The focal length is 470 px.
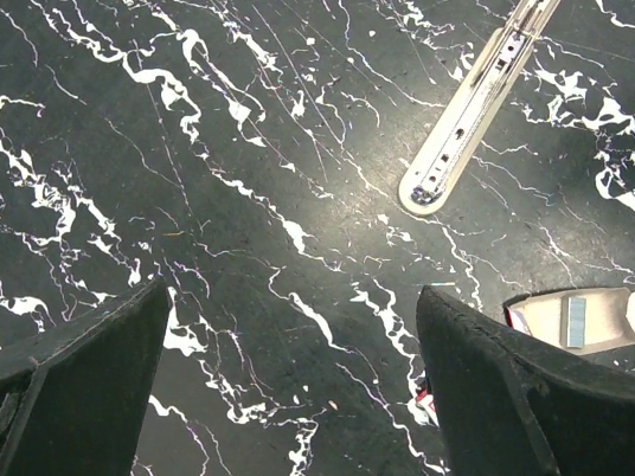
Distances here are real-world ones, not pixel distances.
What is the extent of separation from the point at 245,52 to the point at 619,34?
11.13 inches

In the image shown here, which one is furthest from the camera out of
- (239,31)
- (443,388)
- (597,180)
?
(239,31)

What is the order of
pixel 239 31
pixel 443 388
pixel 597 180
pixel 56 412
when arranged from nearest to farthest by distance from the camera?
pixel 56 412
pixel 443 388
pixel 597 180
pixel 239 31

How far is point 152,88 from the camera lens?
1.249ft

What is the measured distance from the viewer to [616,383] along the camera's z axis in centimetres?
7.3

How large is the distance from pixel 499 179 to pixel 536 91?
2.83 inches

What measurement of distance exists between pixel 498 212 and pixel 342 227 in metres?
0.116

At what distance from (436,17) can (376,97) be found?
0.256 feet

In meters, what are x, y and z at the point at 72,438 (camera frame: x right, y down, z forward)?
(-0.047, 0.039, 0.087)

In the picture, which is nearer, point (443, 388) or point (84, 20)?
point (443, 388)

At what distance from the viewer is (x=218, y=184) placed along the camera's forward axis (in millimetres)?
372

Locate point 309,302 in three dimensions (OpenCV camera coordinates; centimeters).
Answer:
(-0.6, 5.0, 36.1)

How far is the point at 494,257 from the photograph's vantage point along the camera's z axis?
0.351 meters

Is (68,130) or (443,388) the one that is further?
(68,130)

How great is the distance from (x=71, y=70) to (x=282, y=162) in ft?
0.671

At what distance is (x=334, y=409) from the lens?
1.166 feet

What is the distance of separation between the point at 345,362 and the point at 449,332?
0.250m

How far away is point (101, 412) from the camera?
3.91 inches

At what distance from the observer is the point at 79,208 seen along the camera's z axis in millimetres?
381

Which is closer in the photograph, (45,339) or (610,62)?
(45,339)

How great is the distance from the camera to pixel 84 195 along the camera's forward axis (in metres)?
0.381

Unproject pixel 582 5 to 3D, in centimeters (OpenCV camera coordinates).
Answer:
(19.9, -17.5, 35.4)

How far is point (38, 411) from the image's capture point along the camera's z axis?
75mm
